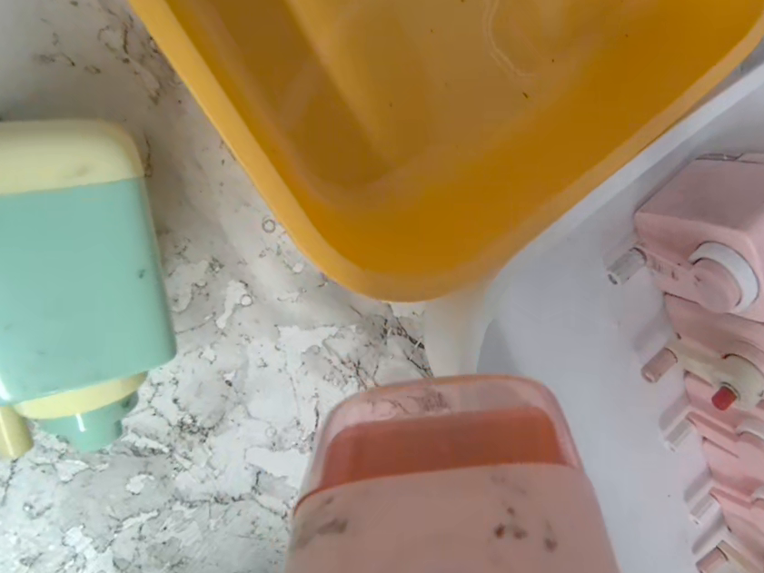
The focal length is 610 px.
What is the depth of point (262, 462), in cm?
27.5
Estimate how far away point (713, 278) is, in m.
0.29
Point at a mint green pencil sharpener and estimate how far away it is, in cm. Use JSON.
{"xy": [22, 216], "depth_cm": 14.7}
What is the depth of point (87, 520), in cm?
24.5
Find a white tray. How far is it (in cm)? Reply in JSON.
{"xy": [567, 330], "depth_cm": 33.7}
